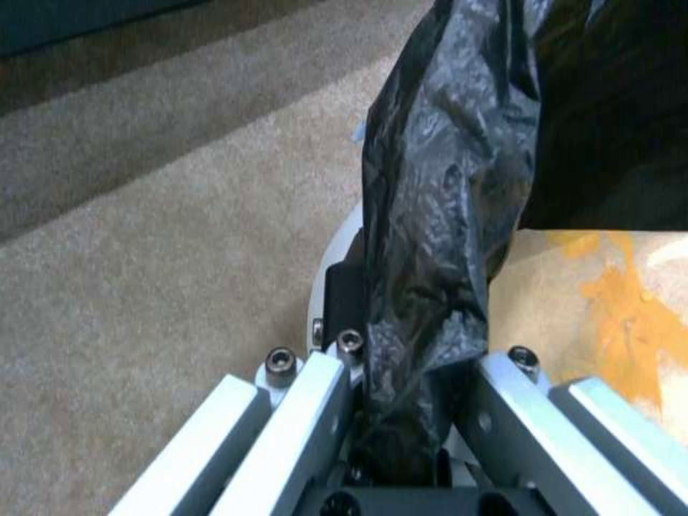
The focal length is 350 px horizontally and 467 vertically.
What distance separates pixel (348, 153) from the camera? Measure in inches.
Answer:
21.6 in
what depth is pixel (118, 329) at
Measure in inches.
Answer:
15.3 in
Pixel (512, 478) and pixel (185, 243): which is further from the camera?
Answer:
Pixel (185, 243)
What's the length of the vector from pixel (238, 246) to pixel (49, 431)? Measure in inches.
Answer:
9.3 in
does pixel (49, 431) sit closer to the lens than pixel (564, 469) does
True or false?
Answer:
False
